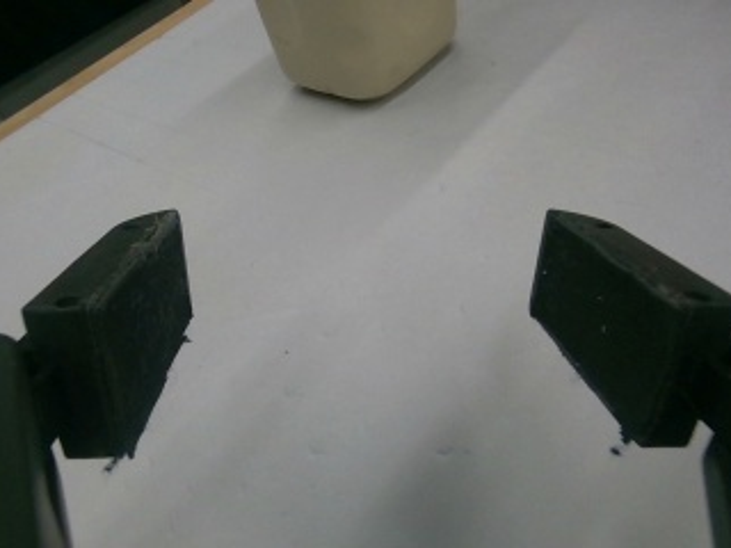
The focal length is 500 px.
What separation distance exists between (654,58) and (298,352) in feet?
0.674

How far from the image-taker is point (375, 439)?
0.139 m

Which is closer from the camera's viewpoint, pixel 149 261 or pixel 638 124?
pixel 149 261

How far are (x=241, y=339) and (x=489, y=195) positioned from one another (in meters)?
0.108

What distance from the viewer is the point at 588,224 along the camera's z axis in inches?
3.99

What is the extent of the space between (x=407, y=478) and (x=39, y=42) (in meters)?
1.733

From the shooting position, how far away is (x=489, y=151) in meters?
0.211

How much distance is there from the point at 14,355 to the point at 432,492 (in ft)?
0.328

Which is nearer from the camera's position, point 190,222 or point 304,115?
point 190,222

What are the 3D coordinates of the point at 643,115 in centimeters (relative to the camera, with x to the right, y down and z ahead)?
(11.1, -6.4, 20.5)

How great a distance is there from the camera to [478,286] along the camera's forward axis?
0.167 m

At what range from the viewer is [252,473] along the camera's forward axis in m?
0.140

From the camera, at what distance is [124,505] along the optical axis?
14.1cm

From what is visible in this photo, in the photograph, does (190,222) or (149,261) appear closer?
(149,261)

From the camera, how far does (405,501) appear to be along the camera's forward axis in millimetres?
127

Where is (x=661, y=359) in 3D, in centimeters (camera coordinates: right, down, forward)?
(4.5, 1.3, 7.8)

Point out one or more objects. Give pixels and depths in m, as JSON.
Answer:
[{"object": "cup", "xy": [362, 44], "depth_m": 0.226}]

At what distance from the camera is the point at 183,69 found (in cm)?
34.4
